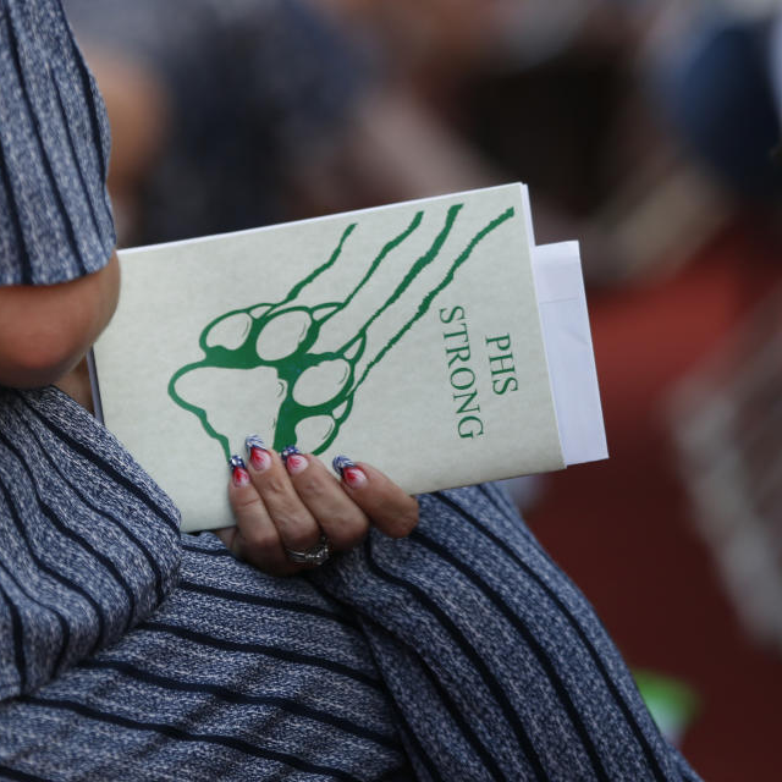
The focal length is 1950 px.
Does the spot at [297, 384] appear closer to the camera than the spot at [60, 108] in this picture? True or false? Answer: False
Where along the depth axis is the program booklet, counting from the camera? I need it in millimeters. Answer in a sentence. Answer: The program booklet sits about 825 mm away.
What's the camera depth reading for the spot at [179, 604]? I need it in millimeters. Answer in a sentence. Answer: The depth is 780 mm.
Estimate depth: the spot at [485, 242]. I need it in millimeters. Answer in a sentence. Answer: I'd estimate 824 mm.
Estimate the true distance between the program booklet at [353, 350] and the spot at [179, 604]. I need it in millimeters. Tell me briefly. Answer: approx 132 mm
